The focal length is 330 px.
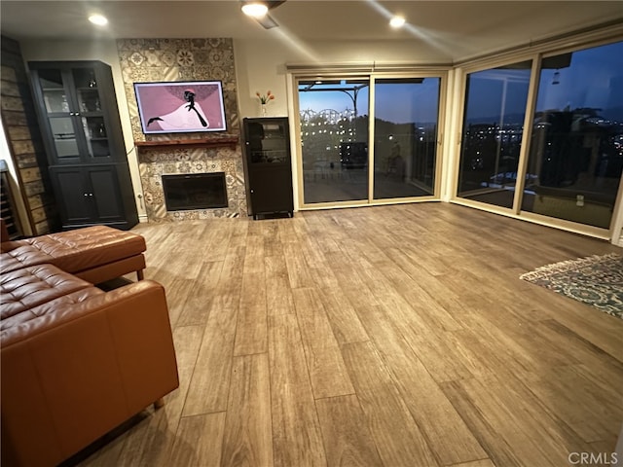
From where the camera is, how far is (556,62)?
4016 mm

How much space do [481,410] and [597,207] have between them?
372 cm

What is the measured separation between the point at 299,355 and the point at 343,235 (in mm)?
2344

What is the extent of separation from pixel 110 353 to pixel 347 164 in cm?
495

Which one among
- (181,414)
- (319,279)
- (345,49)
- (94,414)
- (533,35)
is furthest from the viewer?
(345,49)

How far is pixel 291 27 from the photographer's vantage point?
4.17 m

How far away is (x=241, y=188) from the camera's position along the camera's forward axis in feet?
16.9

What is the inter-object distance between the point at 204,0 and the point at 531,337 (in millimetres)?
3957

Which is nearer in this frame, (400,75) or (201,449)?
(201,449)

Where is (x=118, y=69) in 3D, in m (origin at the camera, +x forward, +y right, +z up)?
(4.56, -2.71, 2.30)

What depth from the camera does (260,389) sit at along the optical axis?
5.46ft

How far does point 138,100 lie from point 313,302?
13.2 feet

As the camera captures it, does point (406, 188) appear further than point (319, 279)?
Yes

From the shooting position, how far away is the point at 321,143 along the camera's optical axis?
18.0 ft

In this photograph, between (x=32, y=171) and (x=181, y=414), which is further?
(x=32, y=171)

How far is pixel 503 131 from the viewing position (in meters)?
4.83

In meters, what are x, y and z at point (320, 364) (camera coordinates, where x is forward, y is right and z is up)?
(1.83, 0.05, -0.74)

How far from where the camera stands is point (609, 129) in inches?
143

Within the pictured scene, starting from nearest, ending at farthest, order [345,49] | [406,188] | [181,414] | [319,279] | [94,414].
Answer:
[94,414] < [181,414] < [319,279] < [345,49] < [406,188]

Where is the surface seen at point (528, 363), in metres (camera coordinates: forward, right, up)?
(1.78, 1.18, -0.71)

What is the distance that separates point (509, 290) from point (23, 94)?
20.1 ft

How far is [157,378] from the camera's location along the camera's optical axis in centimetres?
146

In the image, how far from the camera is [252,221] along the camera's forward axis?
4.98 meters
